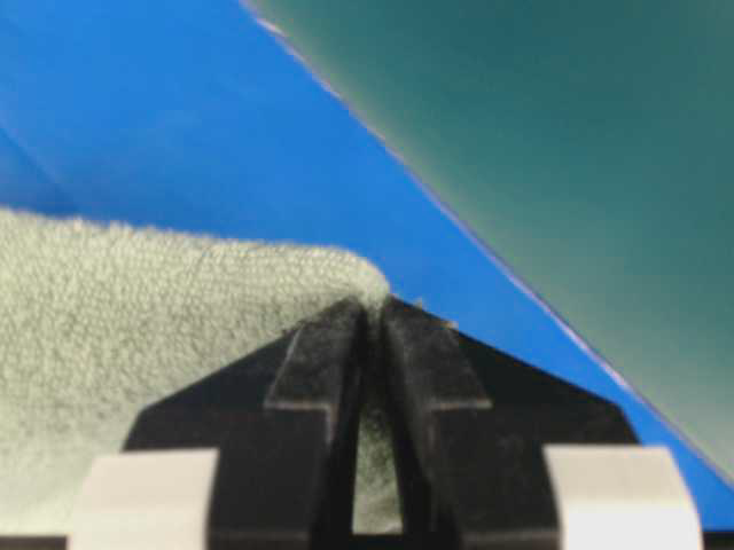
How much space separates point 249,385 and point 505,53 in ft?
1.04

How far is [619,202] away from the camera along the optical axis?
0.37m

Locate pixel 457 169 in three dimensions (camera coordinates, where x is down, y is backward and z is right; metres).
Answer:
(-0.055, -0.353, 0.045)

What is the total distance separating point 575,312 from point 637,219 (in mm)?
59

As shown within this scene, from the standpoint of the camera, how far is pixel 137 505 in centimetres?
7.6

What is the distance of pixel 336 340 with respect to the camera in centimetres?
11.7

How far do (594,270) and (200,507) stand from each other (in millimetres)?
309

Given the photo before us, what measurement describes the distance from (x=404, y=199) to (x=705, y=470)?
7.34 inches

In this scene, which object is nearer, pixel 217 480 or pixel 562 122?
pixel 217 480

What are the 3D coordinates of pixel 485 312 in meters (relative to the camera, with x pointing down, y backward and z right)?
(0.012, -0.335, 0.055)

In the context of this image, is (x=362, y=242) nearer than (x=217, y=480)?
No

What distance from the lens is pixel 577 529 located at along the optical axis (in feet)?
0.25

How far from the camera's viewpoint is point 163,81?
1.055ft

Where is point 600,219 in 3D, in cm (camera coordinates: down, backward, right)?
(-3.2, -36.2, 11.6)

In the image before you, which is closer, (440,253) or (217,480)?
(217,480)

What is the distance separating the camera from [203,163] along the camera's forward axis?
0.32 m

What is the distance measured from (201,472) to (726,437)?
0.33 meters

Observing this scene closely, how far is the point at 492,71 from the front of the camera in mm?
371

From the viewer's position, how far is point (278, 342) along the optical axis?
0.385 feet

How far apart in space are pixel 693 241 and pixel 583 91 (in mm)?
93

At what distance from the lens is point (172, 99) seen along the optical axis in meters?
0.32
